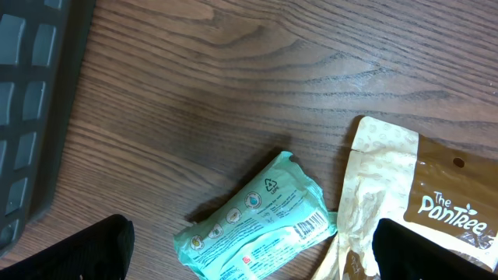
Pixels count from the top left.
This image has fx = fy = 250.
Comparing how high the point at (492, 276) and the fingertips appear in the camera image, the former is lower.
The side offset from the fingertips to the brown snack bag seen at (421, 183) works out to 11.9 cm right.
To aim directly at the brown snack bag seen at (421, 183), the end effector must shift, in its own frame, down.
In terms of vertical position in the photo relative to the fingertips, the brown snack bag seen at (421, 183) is further up.
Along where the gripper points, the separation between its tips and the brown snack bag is 7.2 cm.
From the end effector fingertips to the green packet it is 10.6 cm.
